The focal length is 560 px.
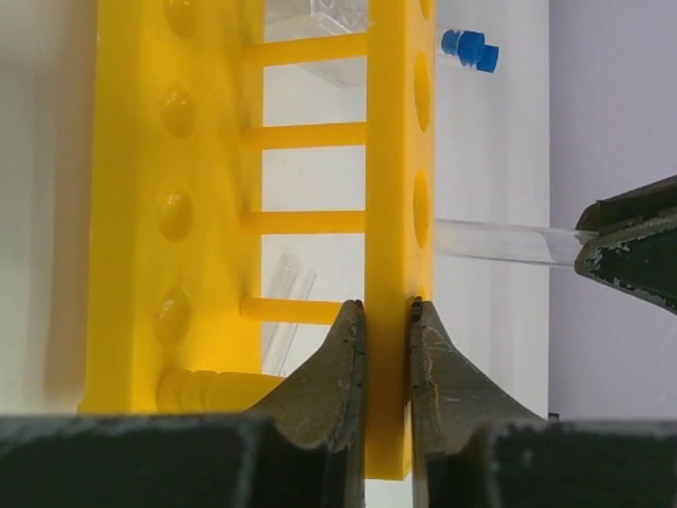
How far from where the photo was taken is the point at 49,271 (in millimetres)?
170

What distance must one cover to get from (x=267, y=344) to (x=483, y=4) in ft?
1.43

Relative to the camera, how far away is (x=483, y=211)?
526 mm

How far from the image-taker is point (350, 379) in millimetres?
92

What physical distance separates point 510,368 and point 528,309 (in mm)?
106

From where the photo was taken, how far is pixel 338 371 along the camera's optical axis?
0.314ft

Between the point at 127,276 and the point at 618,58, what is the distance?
2.813 feet

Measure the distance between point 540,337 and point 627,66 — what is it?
430mm

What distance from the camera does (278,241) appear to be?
261 millimetres

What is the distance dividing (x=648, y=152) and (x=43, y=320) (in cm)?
82.5

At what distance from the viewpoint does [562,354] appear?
82.1cm

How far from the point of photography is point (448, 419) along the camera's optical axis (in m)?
0.07

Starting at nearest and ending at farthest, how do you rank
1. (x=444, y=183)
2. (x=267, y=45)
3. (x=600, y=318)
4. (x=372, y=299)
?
(x=372, y=299) → (x=267, y=45) → (x=444, y=183) → (x=600, y=318)

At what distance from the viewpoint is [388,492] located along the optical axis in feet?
1.15

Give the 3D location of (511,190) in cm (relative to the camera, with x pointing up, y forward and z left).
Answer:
(7.2, 61.7, -19.6)

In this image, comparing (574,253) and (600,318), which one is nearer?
(574,253)

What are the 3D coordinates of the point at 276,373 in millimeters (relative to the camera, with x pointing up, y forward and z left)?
(-53, 255, 27)

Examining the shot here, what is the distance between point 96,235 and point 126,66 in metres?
0.05

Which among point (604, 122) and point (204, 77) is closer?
point (204, 77)

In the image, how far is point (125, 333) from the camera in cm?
15.9

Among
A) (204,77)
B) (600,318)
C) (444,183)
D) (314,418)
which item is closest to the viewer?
(314,418)

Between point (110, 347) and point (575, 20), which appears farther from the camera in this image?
point (575, 20)

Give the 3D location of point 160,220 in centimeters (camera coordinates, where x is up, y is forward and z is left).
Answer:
(1.0, 16.9, 5.1)
